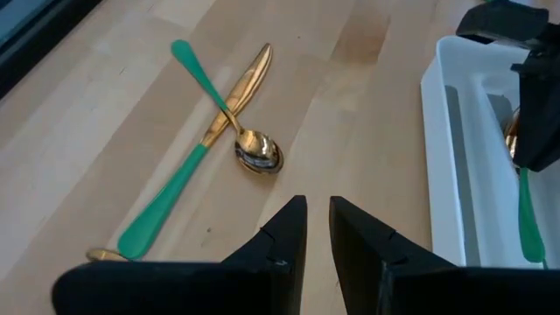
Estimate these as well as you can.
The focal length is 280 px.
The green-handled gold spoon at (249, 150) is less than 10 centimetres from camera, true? no
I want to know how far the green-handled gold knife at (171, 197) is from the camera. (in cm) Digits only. 22.0
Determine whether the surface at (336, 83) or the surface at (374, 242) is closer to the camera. surface at (374, 242)
